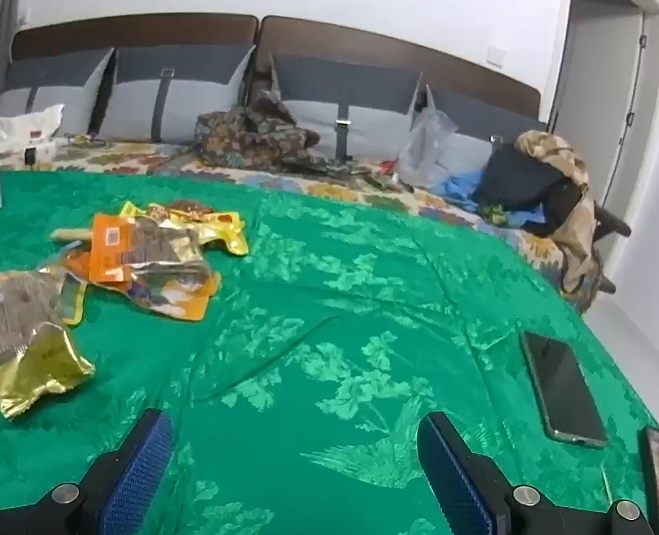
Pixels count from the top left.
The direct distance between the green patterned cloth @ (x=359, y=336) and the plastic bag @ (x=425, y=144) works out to 1.19 meters.
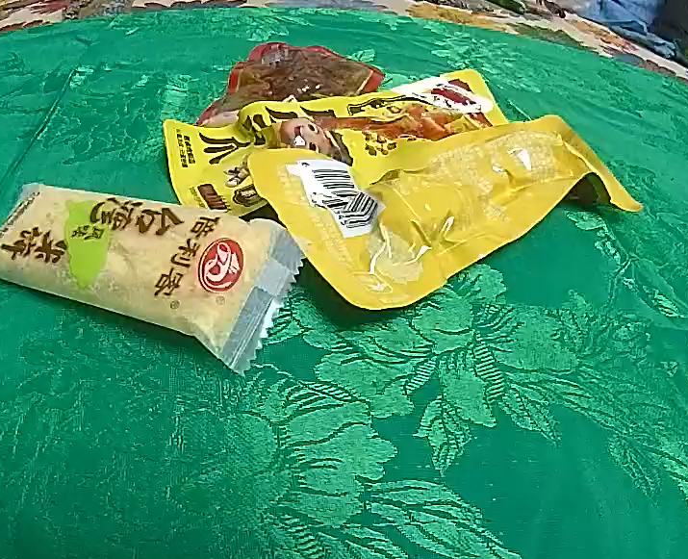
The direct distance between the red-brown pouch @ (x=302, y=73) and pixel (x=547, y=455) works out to 0.22 meters.
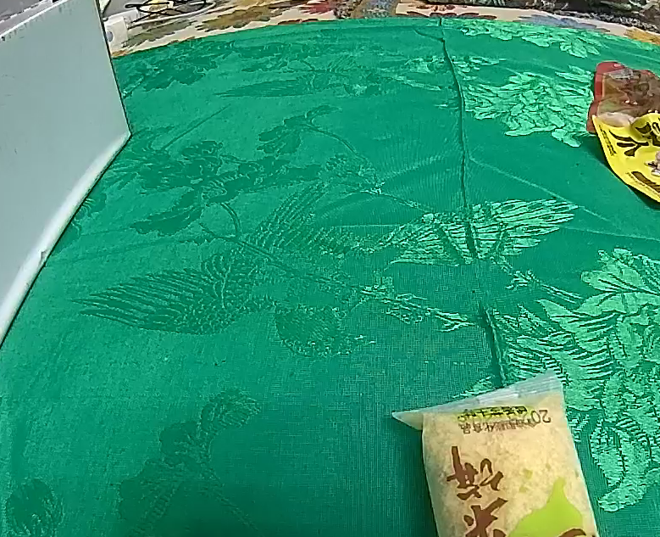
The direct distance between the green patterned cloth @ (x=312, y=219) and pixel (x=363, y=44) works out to 0.24 meters.
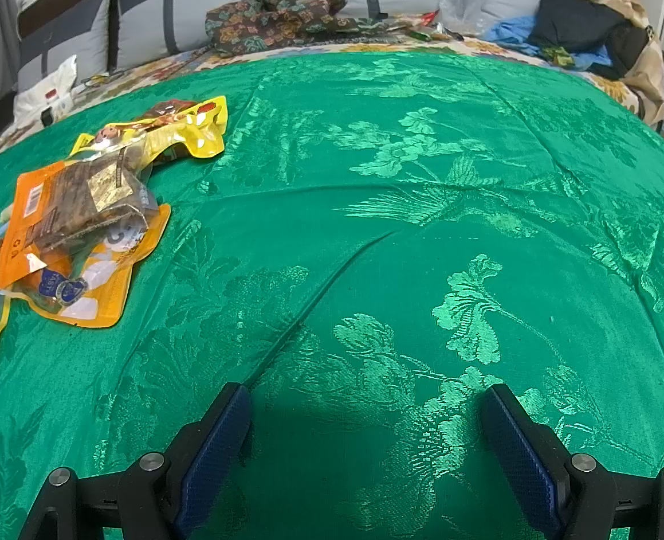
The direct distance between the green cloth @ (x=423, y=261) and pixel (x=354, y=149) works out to 0.11 meters.
